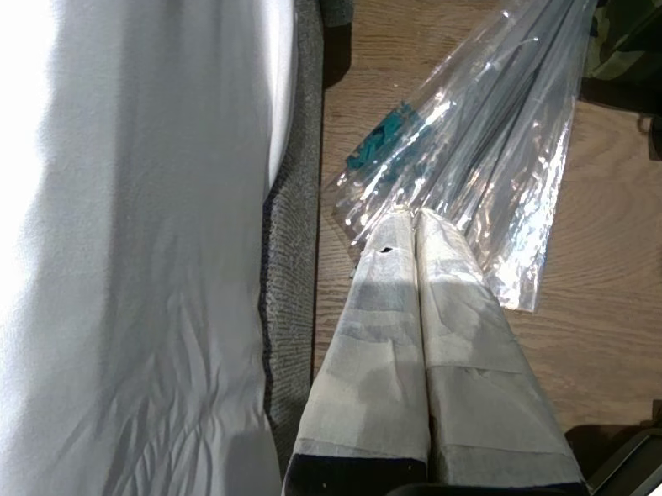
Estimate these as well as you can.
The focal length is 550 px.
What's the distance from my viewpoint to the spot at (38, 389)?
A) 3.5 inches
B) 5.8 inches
B)
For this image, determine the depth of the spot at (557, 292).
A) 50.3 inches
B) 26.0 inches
B)
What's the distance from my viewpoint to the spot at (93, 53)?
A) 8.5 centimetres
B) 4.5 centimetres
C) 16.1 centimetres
C)
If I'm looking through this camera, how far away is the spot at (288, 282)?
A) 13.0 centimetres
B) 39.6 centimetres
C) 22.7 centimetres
B)
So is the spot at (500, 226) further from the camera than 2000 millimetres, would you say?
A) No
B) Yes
A)
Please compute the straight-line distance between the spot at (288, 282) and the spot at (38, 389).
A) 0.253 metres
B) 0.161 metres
A)
